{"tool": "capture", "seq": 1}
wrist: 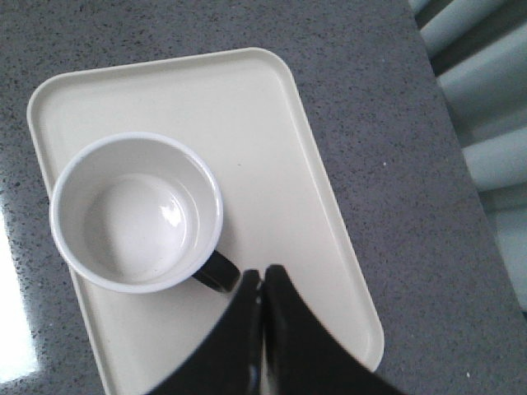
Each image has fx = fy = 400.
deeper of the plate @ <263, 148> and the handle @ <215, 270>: the plate
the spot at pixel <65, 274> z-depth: 0.29 metres
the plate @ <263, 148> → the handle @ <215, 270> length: 0.14 metres
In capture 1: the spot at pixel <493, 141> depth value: 0.42 metres
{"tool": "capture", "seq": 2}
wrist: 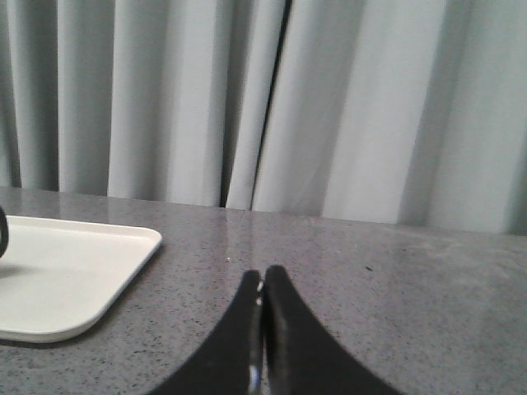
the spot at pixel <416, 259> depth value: 0.51 metres
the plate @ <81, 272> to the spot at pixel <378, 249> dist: 0.36 metres
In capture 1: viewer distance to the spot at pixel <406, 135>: 0.42 metres
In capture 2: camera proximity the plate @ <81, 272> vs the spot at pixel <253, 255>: the plate @ <81, 272>
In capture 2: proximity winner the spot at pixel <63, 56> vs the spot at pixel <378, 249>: the spot at pixel <378, 249>
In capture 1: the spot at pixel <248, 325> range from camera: 0.08 metres
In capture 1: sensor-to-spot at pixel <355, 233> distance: 0.38 metres
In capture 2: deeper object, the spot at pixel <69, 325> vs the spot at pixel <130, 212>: the spot at pixel <130, 212>
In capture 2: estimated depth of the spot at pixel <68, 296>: 0.35 metres
